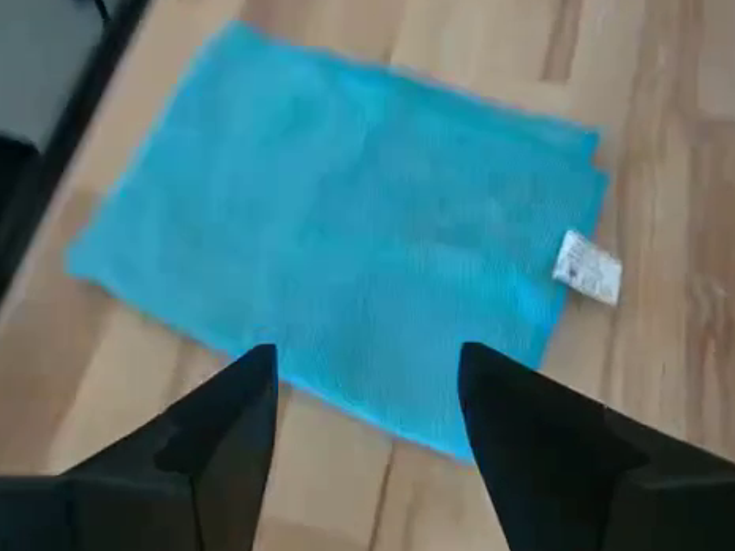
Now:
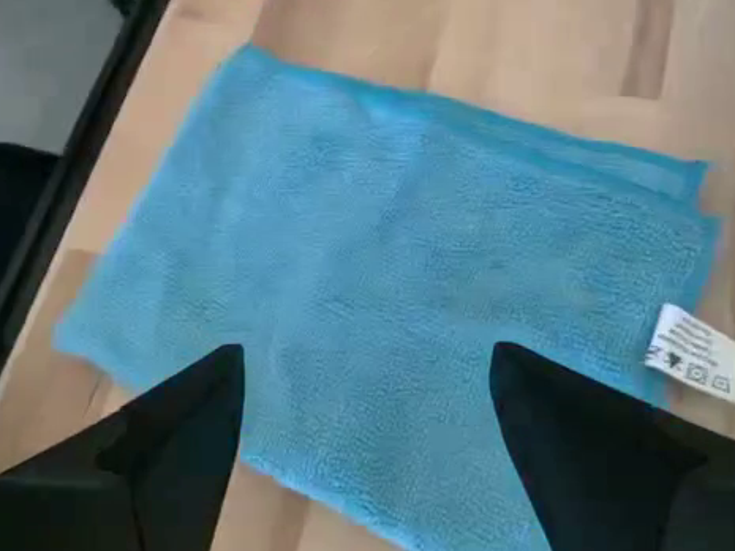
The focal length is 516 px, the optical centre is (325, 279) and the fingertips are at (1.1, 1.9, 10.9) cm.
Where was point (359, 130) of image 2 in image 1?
[334, 96]
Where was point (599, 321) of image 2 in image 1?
[520, 245]
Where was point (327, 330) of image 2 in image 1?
[308, 254]
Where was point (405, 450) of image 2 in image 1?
[370, 345]
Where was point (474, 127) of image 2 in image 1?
[427, 98]
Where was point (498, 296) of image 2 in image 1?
[444, 225]
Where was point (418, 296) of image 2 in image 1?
[380, 226]
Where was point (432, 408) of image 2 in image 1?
[393, 313]
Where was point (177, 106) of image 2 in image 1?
[172, 72]
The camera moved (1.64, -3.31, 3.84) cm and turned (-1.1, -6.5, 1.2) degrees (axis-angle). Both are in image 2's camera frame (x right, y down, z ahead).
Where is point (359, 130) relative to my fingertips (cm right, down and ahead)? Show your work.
Same point in image 1: (334, 96)
Lens distortion: small
With the camera's turn undone = (334, 96) rotated by (1.1, 6.5, -1.2) degrees = (389, 82)
Disparity in y = 82 − 130 = -48 px
Pixels from centre = 82 − 279 = -197 px
Depth = (focal length × move down − pixels from centre × move ahead) ÷ disparity = (516 × (-3.31) − (-197) × 3.84) ÷ (-48) = (-1707.96 − (-756.48)) ÷ (-48) = -951.48 ÷ (-48) = 19.8 cm
Right of the camera = (x − centre x) × depth ÷ focal length = (359 − 325) × 19.8 ÷ 516 = 1.3 cm
Down from the camera = (y − centre y) × depth ÷ focal length = (130 − 279) × 19.8 ÷ 516 = -5.7 cm
From the fingertips = (right, down, depth) − fingertips = (1.3, -5.7, 19.8) − (1.1, 1.9, 10.9) = (0.2, -7.6, 8.9) cm
Would the fingertips close on that exact spot? no
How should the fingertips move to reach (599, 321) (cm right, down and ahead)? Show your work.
Same point in image 1: (520, 245)
Lens distortion: small
With the camera's turn undone = (520, 245) rotated by (1.1, 6.5, -1.2) degrees = (590, 228)
Disparity in y = 228 − 321 = -93 px
Pixels from centre = 228 − 279 = -51 px
Depth = (focal length × move down − pixels from centre × move ahead) ÷ disparity = (516 × (-3.31) − (-51) × 3.84) ÷ (-93) = (-1707.96 − (-195.84)) ÷ (-93) = -1512.12 ÷ (-93) = 16.3 cm
Right of the camera = (x − centre x) × depth ÷ focal length = (599 − 325) × 16.3 ÷ 516 = 8.7 cm
Down from the camera = (y − centre y) × depth ÷ focal length = (321 − 279) × 16.3 ÷ 516 = 1.3 cm
From the fingertips = (right, down, depth) − fingertips = (8.7, 1.3, 16.3) − (1.1, 1.9, 10.9) = (7.6, -0.6, 5.4) cm
Would the fingertips close on that exact spot? no
